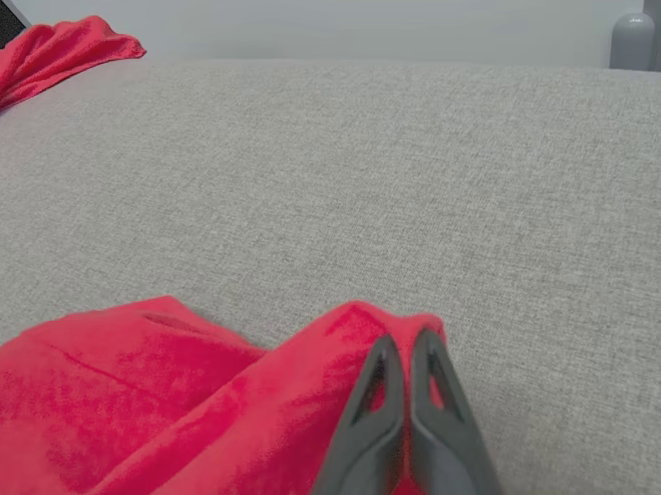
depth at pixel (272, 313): 0.21 m
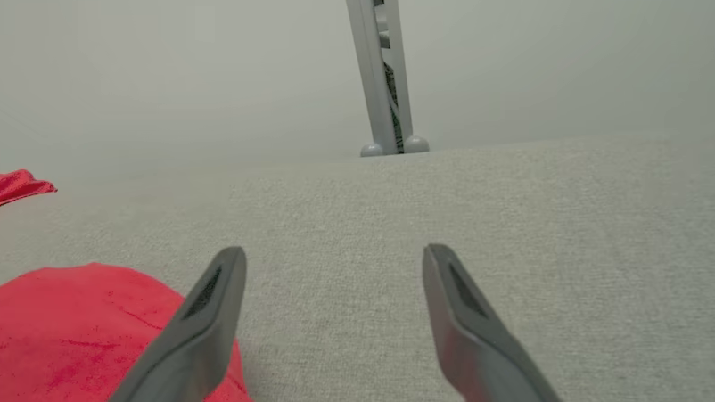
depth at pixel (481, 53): 0.60 m
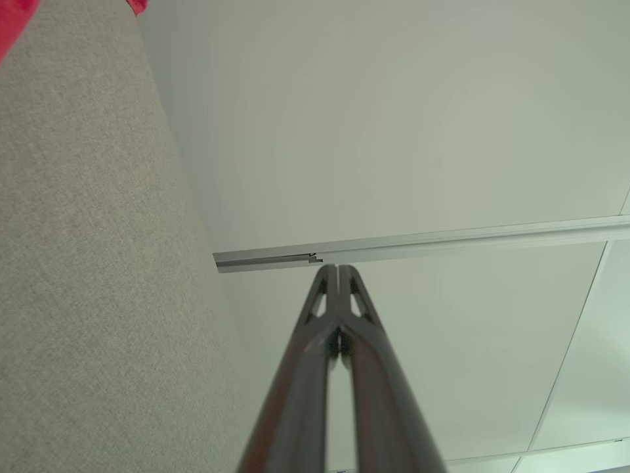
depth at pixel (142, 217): 0.27 m
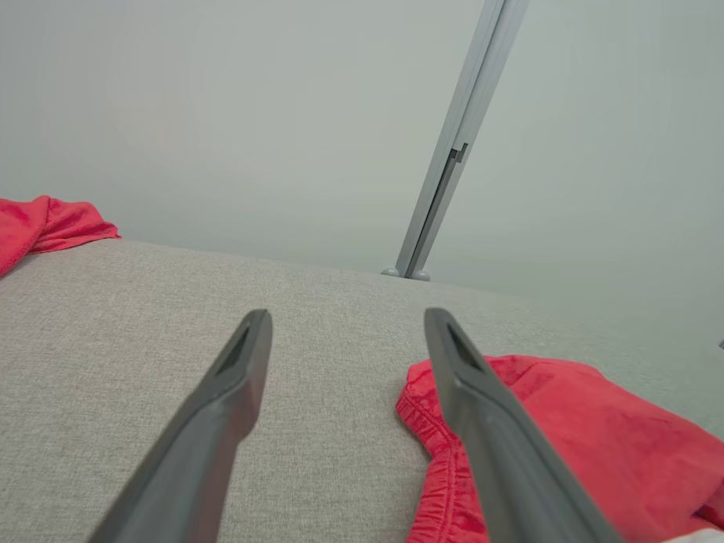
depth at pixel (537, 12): 0.57 m
